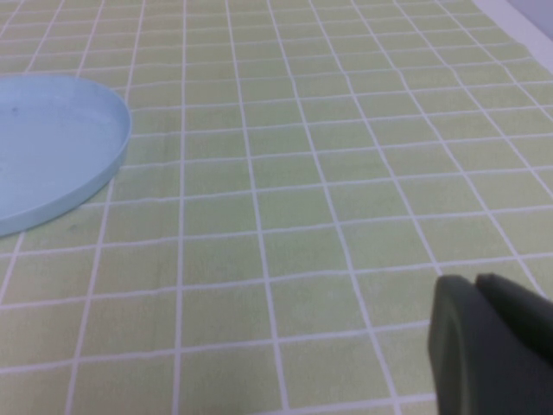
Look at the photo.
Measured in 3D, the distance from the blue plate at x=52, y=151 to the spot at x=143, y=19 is 28.0 centimeters.
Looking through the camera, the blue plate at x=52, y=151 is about 41.7 centimeters away.
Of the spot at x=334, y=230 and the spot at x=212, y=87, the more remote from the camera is the spot at x=212, y=87.
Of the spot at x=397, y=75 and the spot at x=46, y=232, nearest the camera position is the spot at x=46, y=232.
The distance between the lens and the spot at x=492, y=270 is 31.7 centimeters.
